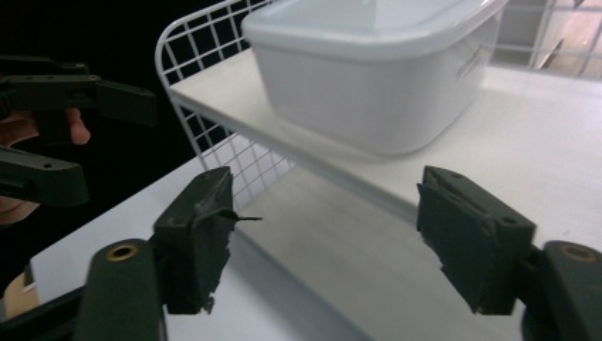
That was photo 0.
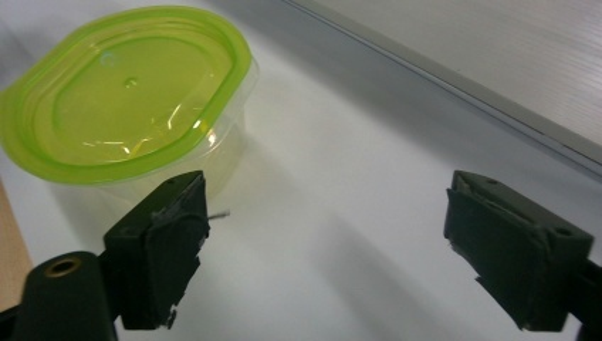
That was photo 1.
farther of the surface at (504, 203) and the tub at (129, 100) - The tub at (129, 100).
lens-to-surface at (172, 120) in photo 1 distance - 5.2 inches.
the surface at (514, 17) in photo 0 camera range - 52.4 inches.
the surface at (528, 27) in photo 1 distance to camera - 7.6 inches.
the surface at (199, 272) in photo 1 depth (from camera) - 6.0 inches.
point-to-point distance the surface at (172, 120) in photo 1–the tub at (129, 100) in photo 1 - 1.0 inches.
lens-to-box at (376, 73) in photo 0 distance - 5.1 inches.
